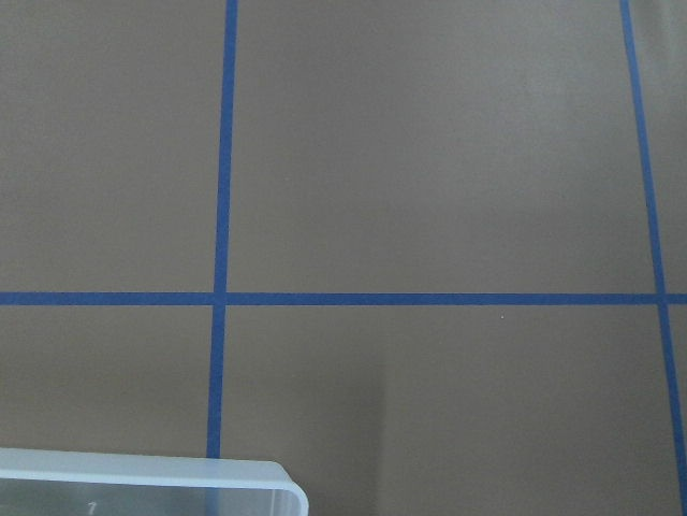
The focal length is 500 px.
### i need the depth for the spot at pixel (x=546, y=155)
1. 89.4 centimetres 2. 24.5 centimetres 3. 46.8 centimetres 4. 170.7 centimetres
3

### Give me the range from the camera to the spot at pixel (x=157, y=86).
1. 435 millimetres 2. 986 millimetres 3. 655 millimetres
1

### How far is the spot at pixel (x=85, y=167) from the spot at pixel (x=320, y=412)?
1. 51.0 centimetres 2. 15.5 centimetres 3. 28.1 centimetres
3

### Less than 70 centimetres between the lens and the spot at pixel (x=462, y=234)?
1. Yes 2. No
1

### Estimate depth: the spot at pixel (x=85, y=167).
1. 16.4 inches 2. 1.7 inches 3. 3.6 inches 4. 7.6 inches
1

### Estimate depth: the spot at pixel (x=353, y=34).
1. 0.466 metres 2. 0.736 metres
1

